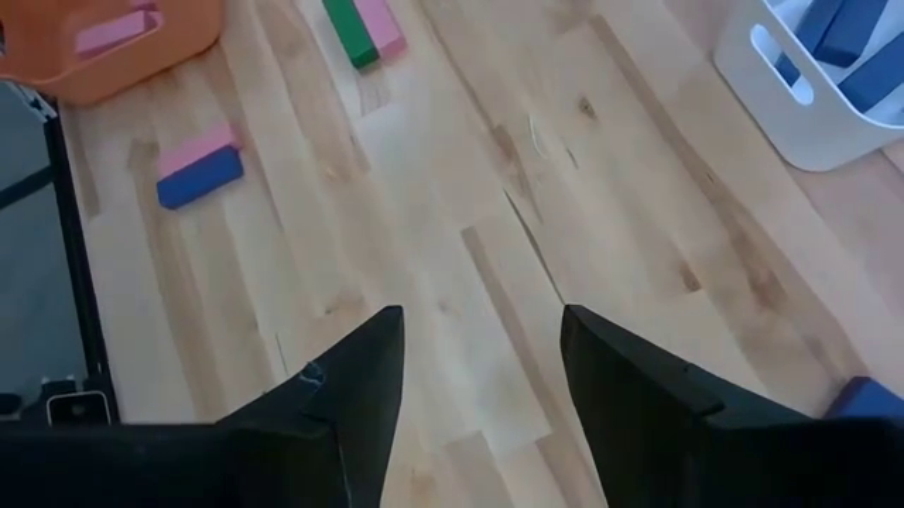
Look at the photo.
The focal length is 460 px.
(1) Someone faces the lens and wants the blue block @ (195, 181). Starting from the green block @ (359, 35), which way should they reach, their right or left?
A: left B: right
Solution: B: right
(2) If this photo were rotated a full 360 degrees, would the blue block @ (195, 181) end up to the right or left of the green block @ (359, 35)?
A: right B: left
Solution: B: left
